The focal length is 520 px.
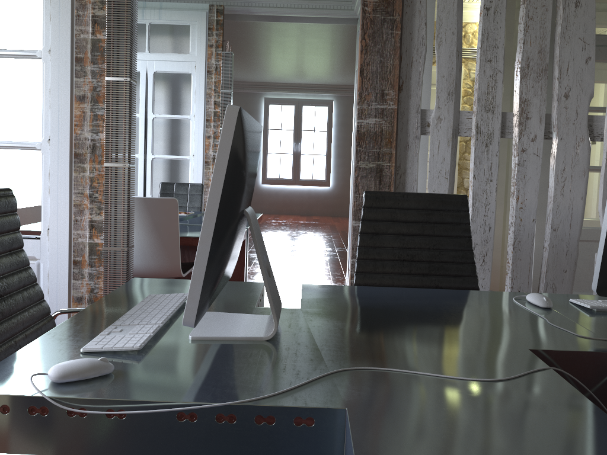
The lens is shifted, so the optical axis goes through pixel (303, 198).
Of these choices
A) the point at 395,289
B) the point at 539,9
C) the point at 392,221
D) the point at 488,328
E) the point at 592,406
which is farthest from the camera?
the point at 539,9

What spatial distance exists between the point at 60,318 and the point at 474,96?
222 cm

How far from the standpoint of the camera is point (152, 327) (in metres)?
1.14

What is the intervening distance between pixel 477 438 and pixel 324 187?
451 inches

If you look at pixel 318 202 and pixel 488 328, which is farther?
pixel 318 202

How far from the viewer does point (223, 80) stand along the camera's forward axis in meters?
5.51

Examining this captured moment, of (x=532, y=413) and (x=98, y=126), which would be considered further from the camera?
(x=98, y=126)

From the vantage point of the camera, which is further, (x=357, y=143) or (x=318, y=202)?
(x=318, y=202)

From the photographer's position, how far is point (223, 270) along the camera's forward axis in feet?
3.51

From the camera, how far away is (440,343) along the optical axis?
115 centimetres

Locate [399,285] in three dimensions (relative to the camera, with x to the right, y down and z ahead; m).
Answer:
(0.37, 0.34, 2.02)

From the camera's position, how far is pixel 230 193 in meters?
0.99

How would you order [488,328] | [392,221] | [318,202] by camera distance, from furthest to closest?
[318,202]
[392,221]
[488,328]

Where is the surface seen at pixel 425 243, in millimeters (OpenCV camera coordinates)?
(482, 177, 2066)

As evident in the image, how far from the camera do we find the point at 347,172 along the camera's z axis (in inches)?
478

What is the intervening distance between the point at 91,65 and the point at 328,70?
8.04m

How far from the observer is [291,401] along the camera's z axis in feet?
2.75

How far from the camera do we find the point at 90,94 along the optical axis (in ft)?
8.06

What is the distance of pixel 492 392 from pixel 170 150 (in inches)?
214

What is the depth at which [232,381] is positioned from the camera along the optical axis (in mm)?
906

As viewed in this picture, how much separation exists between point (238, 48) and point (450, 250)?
7.20 meters

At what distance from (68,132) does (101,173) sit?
252mm

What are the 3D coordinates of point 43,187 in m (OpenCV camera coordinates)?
(-1.24, -0.05, 2.51)
